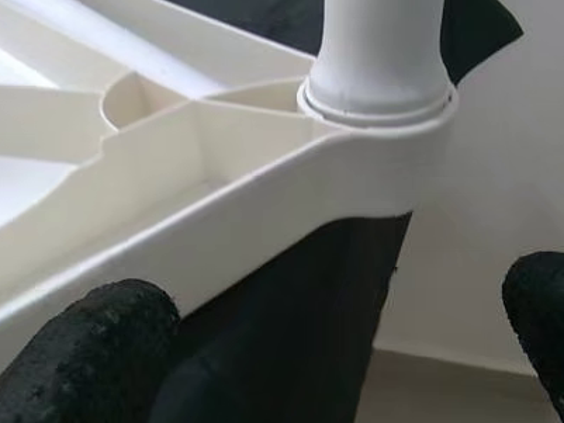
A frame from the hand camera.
- is the surface at x=137, y=257 closer than 10 centimetres to the camera
= no
- Which of the surface at x=563, y=287 and the surface at x=293, y=270 is the camera farther from?
= surface at x=293, y=270
- Quick one: depth of the surface at x=235, y=335, in cm? No need to be exact. Number only.
= 17
- Depth to the surface at x=33, y=388, please. Use cm. No need to be exact. Number only.
= 6
- How much distance separates the camera from the surface at x=127, y=248, in cm? No need to be exact. Number only.
= 15
- The surface at x=127, y=248 and the surface at x=248, y=300: distance, in cm? No need to be exact. Number only.
= 5
